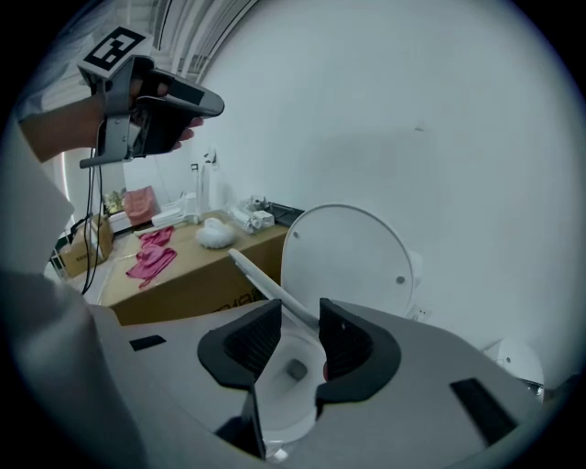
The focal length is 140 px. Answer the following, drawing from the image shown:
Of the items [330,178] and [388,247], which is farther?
[330,178]

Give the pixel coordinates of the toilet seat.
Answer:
(261,278)

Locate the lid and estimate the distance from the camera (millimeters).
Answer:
(352, 261), 276 millimeters

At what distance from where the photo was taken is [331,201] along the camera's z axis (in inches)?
20.16

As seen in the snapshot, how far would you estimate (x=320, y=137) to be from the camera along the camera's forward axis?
460 mm

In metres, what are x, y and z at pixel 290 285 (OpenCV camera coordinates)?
(-0.022, 0.164, 0.427)

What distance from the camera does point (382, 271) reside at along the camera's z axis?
23.3 cm

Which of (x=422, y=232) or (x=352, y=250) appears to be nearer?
(x=352, y=250)

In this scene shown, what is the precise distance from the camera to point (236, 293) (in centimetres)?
45.8

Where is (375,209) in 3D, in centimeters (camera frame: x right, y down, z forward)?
(25.1, -8.0, 40.5)

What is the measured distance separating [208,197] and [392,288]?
130.6 cm

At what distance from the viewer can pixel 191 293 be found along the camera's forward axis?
1.082 feet

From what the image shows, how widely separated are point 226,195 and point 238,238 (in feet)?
3.02

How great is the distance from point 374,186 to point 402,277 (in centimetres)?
29.6

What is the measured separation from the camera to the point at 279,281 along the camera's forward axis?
60.5cm

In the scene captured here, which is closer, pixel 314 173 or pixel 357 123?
pixel 357 123

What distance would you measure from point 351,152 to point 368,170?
0.09 metres

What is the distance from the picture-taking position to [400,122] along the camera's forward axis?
0.27 meters

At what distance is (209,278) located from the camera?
0.36 metres
